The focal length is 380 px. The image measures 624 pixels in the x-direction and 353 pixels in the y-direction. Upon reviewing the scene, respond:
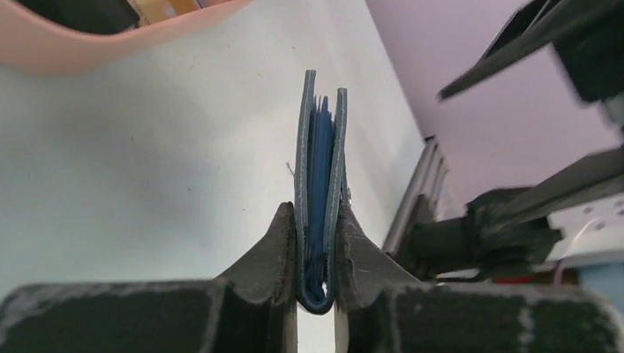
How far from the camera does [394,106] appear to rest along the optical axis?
57.8cm

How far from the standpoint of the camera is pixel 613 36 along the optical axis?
0.163 metres

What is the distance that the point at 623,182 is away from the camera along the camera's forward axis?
13.8cm

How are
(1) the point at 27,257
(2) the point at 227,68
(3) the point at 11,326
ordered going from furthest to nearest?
(2) the point at 227,68, (1) the point at 27,257, (3) the point at 11,326

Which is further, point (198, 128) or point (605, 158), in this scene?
point (198, 128)

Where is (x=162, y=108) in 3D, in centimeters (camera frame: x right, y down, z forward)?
(-8.4, -3.9, 21.4)

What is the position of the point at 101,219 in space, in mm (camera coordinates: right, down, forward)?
(-93, 19, 170)

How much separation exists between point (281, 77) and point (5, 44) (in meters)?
0.214

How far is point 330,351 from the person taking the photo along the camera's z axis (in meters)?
0.282

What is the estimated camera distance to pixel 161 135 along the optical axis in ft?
0.684

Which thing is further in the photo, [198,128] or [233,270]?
[198,128]

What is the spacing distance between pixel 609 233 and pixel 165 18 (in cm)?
42.6

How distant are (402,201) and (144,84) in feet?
1.202

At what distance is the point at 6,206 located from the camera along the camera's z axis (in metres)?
0.143

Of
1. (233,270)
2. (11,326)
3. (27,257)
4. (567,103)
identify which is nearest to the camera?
(11,326)

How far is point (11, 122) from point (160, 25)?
0.233ft

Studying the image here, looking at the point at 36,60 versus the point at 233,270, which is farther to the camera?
the point at 36,60

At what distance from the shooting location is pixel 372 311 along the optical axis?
43 millimetres

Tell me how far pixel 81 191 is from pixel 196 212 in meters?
0.061

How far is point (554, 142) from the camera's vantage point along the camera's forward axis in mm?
642

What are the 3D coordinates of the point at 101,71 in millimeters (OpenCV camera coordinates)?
(-105, -53, 189)

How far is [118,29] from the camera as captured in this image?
187 mm
